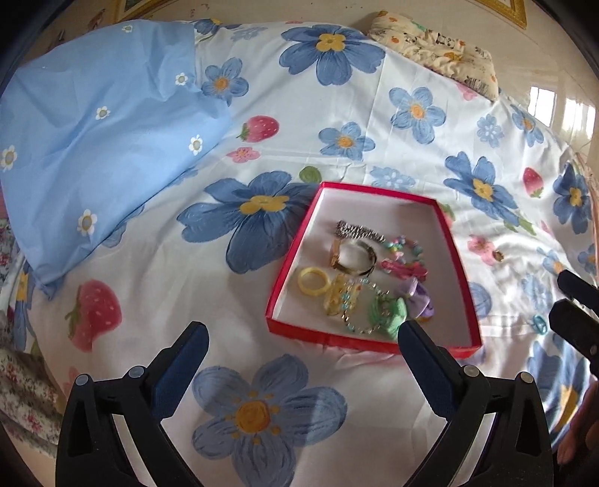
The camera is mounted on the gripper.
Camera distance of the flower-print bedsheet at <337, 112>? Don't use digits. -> fifty-three centimetres
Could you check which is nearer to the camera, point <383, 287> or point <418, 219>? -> point <383, 287>
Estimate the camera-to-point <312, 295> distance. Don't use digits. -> twenty-five centimetres
